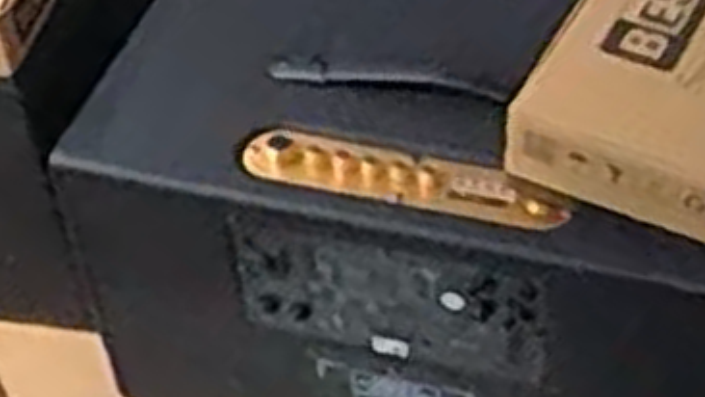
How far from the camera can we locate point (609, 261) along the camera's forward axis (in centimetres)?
95.4

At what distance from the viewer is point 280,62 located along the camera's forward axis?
3.618ft

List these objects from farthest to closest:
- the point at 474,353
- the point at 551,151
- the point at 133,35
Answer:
the point at 133,35
the point at 474,353
the point at 551,151

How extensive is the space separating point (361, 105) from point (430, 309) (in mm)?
155

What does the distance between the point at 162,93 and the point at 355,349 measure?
0.232 m

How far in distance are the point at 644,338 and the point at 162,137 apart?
358 millimetres

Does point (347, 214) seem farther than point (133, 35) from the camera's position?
No

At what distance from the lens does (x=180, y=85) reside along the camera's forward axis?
1095mm

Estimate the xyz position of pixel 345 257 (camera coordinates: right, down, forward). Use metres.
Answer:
(-0.005, 0.040, 1.010)

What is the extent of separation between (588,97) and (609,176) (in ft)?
0.187

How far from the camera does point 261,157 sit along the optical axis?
1.027 metres

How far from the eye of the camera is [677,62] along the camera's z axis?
3.177 feet

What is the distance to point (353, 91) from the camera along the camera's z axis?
106.7 cm

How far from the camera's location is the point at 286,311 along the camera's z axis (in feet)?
3.523

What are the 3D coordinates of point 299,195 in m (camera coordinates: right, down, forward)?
(-0.036, -0.002, 1.011)

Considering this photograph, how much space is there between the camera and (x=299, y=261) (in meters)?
1.028

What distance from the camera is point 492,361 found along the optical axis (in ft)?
3.365

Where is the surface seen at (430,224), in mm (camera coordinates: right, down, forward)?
(51, 17, 984)

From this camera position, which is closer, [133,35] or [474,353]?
[474,353]

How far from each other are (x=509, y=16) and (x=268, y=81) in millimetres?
180

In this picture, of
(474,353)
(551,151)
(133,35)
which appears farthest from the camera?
(133,35)

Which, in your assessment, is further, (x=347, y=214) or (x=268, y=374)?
(x=268, y=374)

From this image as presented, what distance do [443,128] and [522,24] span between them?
110 millimetres
